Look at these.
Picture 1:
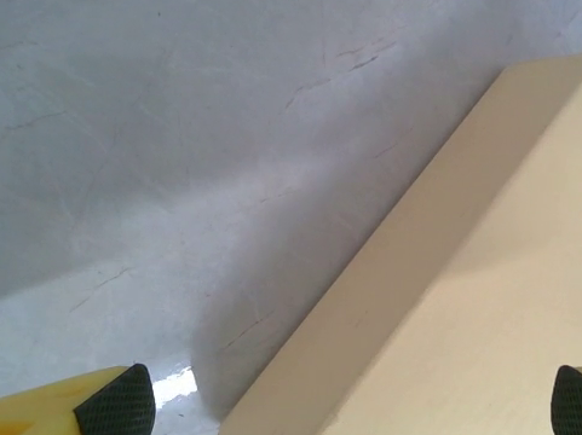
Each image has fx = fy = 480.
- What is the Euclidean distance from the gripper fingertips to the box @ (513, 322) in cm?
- About 4.8 centimetres
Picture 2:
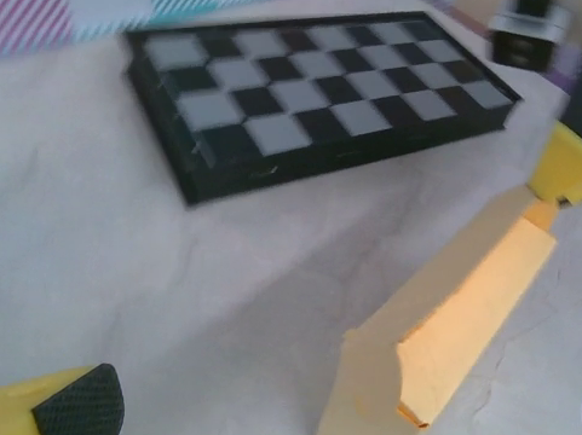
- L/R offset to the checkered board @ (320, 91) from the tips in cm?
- 2.5 centimetres left
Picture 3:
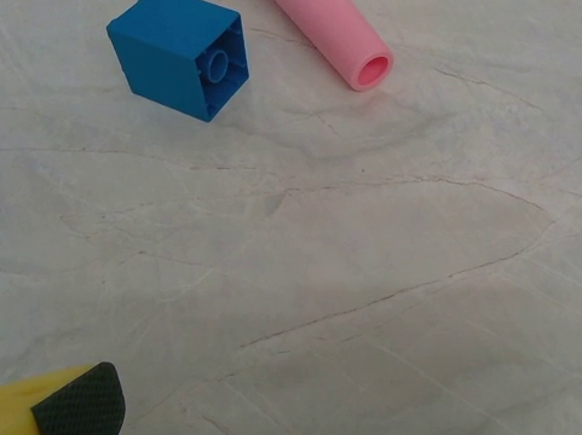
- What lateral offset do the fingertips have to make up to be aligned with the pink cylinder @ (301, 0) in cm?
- 2.1 centimetres left
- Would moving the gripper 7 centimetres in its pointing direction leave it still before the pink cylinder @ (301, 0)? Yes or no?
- Yes
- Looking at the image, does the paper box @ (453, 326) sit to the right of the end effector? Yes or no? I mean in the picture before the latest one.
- Yes
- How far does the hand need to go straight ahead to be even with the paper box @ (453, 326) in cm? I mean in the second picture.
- About 9.3 centimetres
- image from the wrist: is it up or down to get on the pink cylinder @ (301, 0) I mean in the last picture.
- Up
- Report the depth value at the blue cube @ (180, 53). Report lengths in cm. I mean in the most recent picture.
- About 16.7 centimetres
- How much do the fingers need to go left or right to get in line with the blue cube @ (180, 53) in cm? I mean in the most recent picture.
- 6.0 centimetres left
